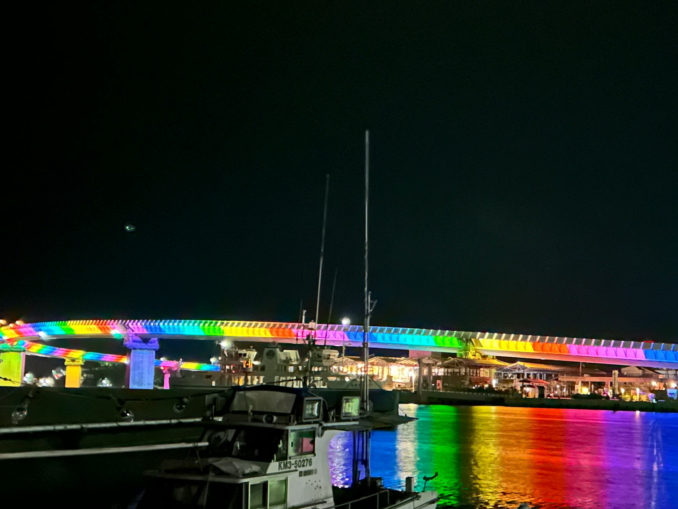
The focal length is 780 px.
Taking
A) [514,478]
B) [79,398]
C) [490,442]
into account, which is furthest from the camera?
[490,442]

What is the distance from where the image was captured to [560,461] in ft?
157

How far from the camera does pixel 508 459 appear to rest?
48.0 m

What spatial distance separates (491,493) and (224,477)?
21.8 m

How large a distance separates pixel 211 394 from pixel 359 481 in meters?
17.0

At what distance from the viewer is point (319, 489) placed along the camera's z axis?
17.3m

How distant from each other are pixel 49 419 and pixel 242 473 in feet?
48.5

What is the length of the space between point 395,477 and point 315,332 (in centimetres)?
1900

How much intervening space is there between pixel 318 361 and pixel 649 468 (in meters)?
24.5

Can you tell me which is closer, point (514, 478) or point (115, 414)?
point (115, 414)

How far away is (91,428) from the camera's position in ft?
93.8

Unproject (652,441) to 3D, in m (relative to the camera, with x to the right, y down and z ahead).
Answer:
(27.53, 16.56, 64.82)

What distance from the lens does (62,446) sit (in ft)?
90.7

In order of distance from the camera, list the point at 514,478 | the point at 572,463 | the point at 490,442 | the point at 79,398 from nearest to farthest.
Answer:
the point at 79,398, the point at 514,478, the point at 572,463, the point at 490,442

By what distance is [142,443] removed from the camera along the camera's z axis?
3071cm

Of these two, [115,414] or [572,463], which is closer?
[115,414]

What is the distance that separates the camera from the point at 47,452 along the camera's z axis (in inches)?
1054

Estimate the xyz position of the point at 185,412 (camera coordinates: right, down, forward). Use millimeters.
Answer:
(-6624, 7002, 35182)

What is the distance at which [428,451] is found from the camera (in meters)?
53.3

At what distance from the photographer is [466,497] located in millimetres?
32640

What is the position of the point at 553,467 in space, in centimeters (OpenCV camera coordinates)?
(1272, 1269, 4445)

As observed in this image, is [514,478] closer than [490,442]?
Yes

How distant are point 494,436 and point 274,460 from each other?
5403 centimetres
